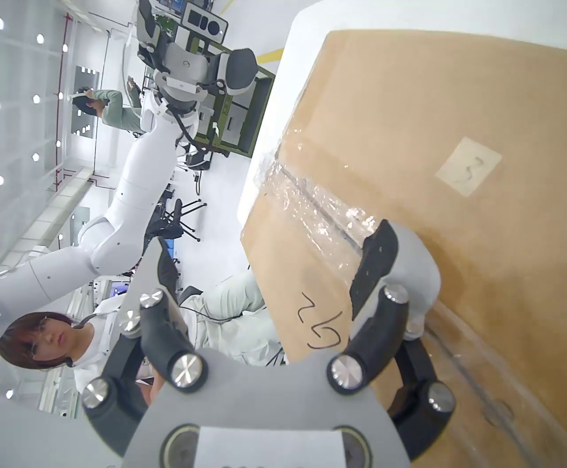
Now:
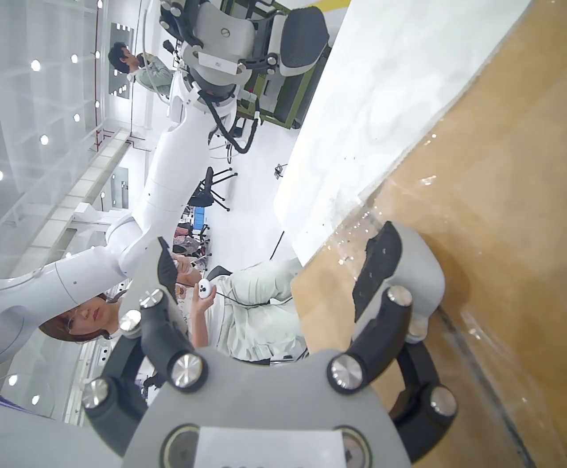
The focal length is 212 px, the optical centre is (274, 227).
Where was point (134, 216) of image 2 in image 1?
[106, 216]
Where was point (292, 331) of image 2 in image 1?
[265, 337]
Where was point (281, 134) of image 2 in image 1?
[245, 164]
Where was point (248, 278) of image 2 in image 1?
[219, 293]
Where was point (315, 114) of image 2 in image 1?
[264, 134]
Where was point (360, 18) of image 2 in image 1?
[290, 63]
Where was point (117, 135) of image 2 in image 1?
[78, 174]
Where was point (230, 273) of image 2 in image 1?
[201, 292]
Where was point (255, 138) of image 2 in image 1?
[222, 170]
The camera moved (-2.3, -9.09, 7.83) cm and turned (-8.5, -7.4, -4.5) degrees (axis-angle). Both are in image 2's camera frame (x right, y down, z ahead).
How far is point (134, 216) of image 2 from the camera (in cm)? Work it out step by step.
Match in image 1: (106, 216)
Lens distortion: small
Without the rotation = (106, 216) rotated by (8.5, 7.4, 4.5) degrees = (146, 175)
Disparity in y = 175 - 216 = -41 px
Pixels from centre = 175 - 227 = -52 px
Depth = (focal length * move down - pixels from centre * move ahead) / disparity = (212 * (-9.09) - (-52) * 7.83) / (-41) = (-1927.08 - (-407.16)) / (-41) = -1519.92 / (-41) = 37.1 cm
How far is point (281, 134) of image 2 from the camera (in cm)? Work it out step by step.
Match in image 1: (245, 164)
Lens distortion: small
Without the rotation = (245, 164) rotated by (8.5, 7.4, 4.5) degrees = (278, 127)
Disparity in y = 127 - 134 = -7 px, too small to triangulate
Estimated depth: about 198.2 cm
